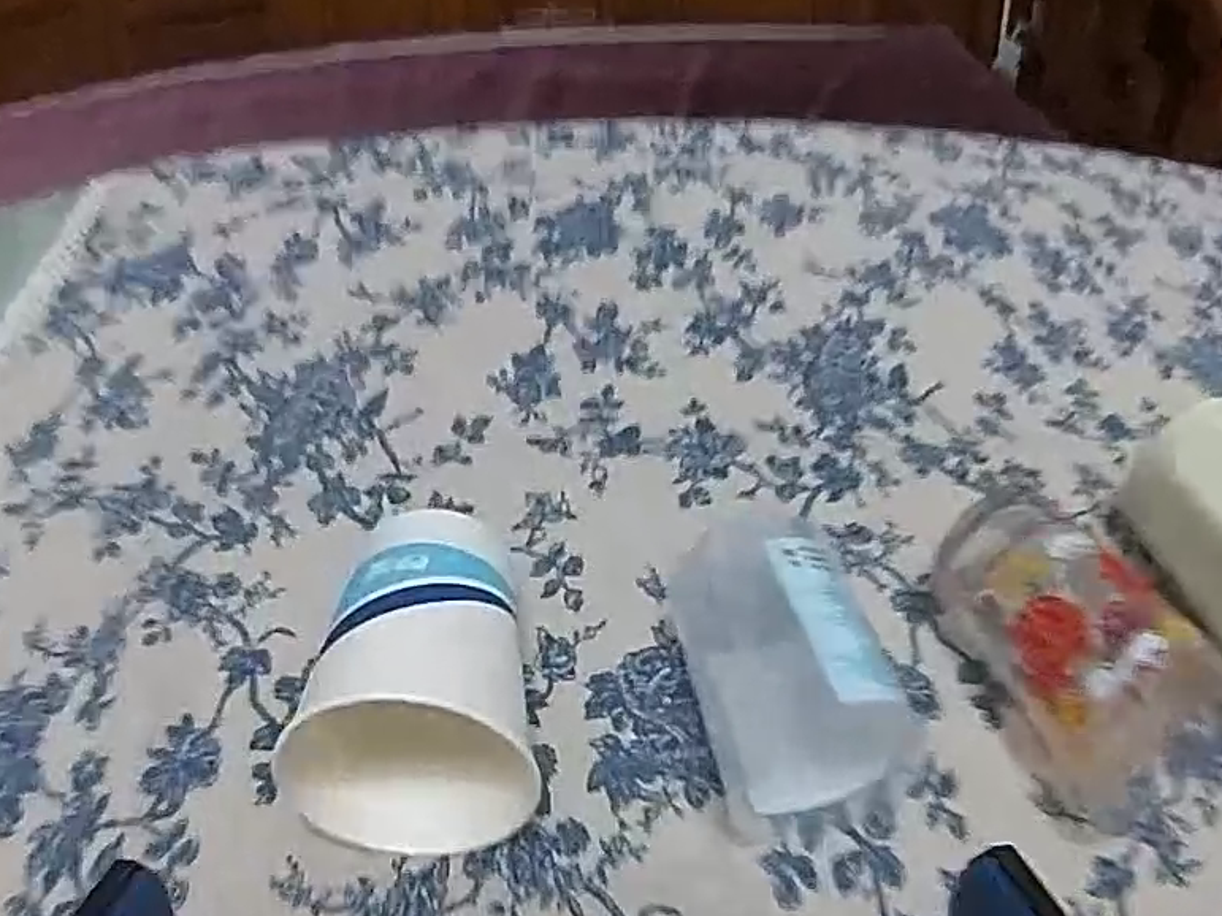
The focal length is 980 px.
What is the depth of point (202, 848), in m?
0.275
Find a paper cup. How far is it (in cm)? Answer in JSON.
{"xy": [411, 694], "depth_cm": 23.7}
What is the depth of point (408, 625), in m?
0.256
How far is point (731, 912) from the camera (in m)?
0.263
